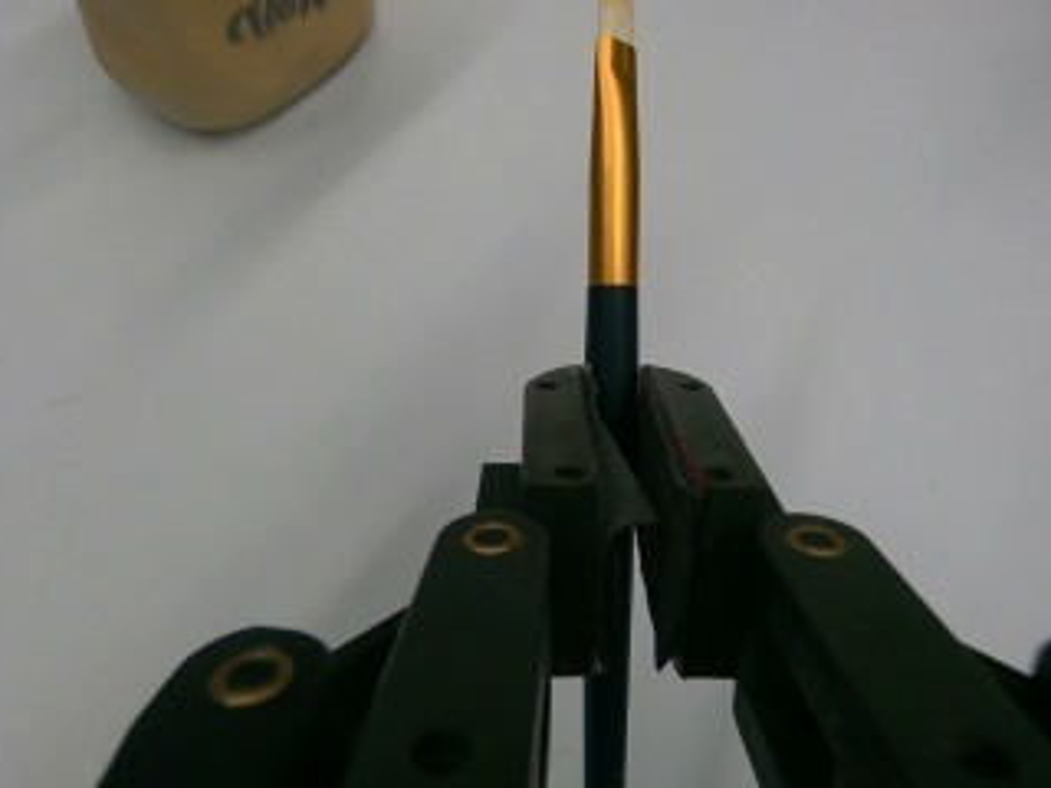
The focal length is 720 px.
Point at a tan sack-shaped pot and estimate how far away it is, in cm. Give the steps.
Position in the image: (221, 57)
Endpoints: (103, 65), (336, 65)
Size in pixels = 336 - 103 = 233 px
Physical size ≈ 6.4 cm
Depth = focal length * physical size / size in pixels = 720 * 6.4 / 233 = 19.8 cm
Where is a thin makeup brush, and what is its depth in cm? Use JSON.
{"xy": [622, 372], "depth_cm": 9.4}
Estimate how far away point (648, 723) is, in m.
0.15
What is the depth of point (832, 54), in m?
0.22
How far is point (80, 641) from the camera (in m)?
0.16
